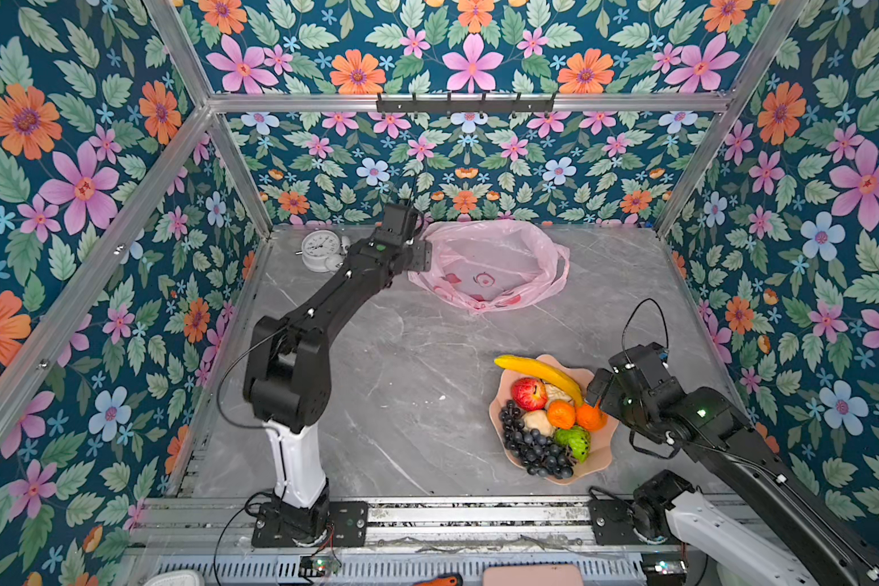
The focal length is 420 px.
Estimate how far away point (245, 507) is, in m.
0.76
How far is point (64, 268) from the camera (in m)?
0.63
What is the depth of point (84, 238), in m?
0.66
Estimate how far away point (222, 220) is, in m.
1.06
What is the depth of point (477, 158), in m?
1.09
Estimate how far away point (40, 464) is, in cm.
58.8
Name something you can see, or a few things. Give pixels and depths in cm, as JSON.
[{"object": "fake purple grapes", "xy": [540, 454], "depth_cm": 74.9}, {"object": "fake red apple", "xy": [531, 393], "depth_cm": 84.1}, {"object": "fake green apple", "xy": [578, 439], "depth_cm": 77.3}, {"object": "fake beige garlic bulb", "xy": [538, 418], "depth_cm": 81.7}, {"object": "aluminium mounting rail", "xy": [397, 524], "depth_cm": 76.8}, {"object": "black hook rail", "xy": [413, 105], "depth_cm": 93.7}]
